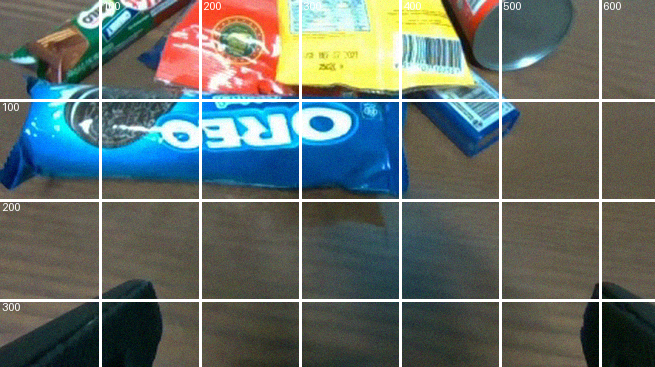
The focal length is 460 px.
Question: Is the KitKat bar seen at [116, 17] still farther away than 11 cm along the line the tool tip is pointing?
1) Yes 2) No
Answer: 1)

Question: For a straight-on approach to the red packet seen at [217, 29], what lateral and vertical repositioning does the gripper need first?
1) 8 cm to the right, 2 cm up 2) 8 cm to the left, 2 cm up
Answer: 2)

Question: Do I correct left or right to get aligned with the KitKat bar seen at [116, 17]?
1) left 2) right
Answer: 1)

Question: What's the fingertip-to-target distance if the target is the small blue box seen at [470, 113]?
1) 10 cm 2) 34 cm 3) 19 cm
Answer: 3)

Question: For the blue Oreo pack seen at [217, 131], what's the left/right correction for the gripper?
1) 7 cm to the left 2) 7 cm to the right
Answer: 1)

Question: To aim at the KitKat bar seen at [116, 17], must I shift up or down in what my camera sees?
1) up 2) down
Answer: 1)

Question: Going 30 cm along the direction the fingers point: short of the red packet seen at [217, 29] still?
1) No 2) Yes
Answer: 1)

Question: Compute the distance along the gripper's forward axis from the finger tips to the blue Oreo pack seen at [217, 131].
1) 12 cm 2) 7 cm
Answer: 1)

